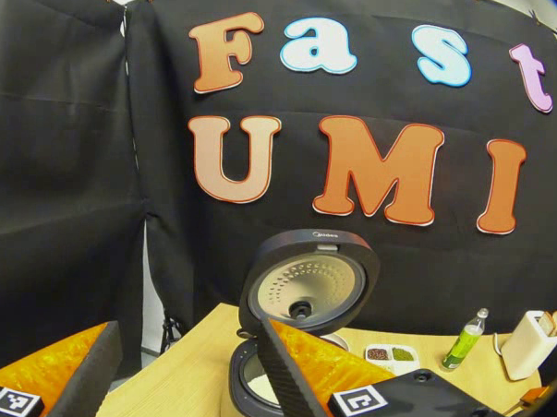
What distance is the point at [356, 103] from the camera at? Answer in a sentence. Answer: Along the camera's viewing axis, the point at [356, 103] is 0.807 m out.
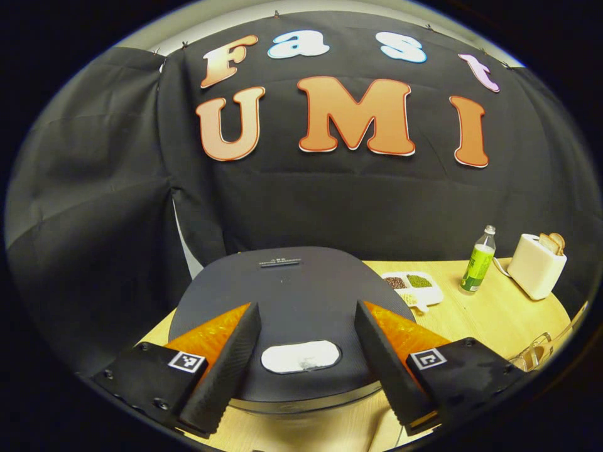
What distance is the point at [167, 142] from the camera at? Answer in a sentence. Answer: Along the camera's viewing axis, the point at [167, 142] is 0.714 m out.
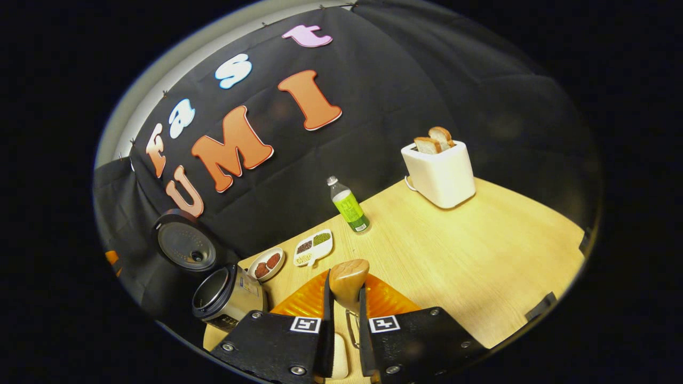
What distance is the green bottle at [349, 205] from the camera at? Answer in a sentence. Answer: Along the camera's viewing axis, the green bottle at [349, 205] is 0.486 m out.
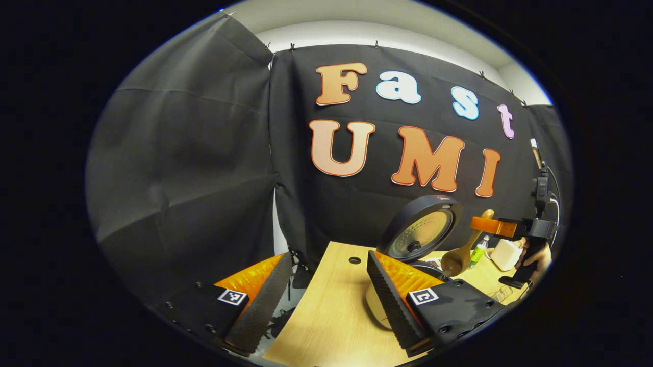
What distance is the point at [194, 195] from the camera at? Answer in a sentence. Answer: Along the camera's viewing axis, the point at [194, 195] is 0.405 m out.
